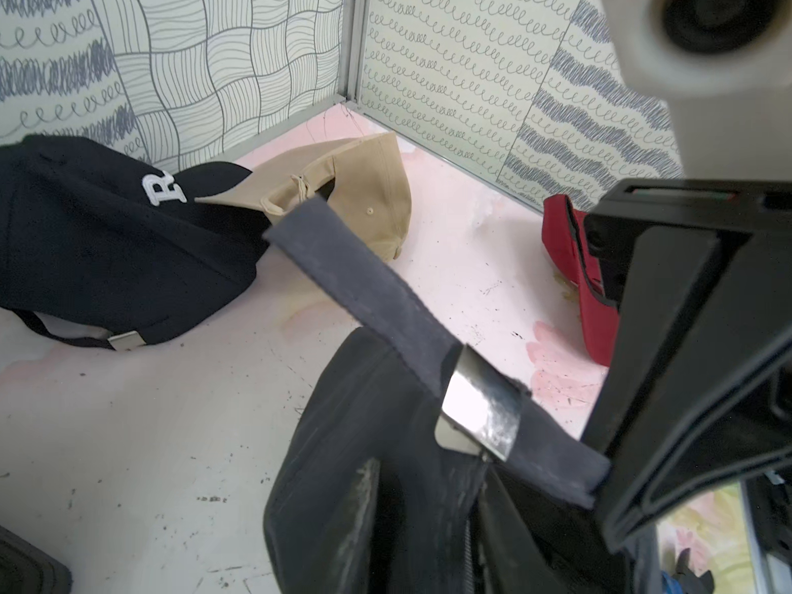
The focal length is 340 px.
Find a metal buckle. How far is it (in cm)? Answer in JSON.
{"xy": [483, 400], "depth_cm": 7.3}
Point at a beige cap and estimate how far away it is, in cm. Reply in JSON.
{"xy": [362, 164], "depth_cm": 39.9}
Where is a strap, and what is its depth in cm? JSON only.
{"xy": [558, 464], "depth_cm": 7.6}
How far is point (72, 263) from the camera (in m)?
0.251
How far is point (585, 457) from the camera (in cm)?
8.0
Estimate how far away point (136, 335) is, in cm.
27.8
